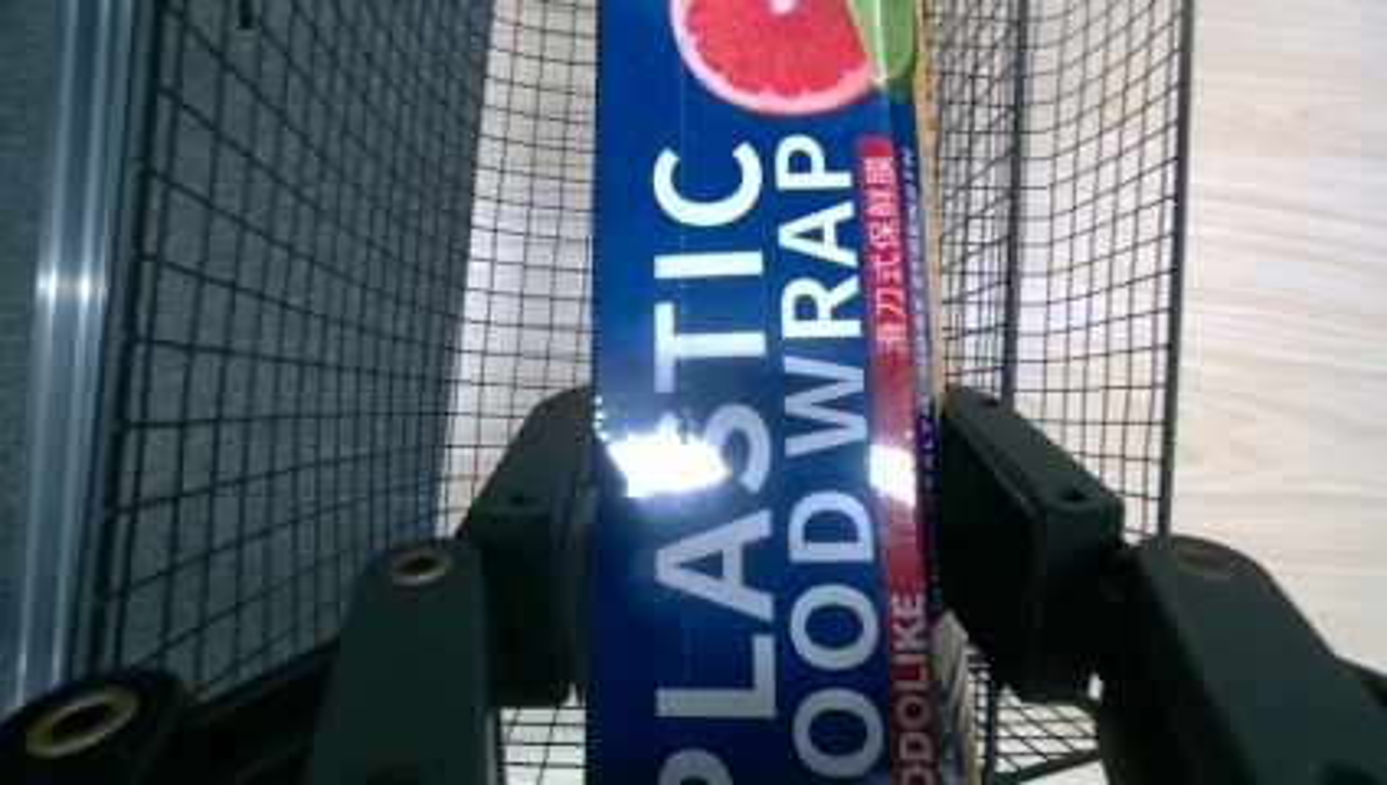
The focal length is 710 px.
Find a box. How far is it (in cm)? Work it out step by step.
Position in the image: (767, 678)
Opposite edges: (596, 392), (933, 392)
Apparent span = 933 − 596 = 337 px
Actual span ≈ 4.0 cm
Depth = focal length × actual span / apparent span = 710 × 4.0 / 337 = 8.4 cm
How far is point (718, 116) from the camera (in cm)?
9.1
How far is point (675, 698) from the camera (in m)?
0.08
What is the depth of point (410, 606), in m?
0.06
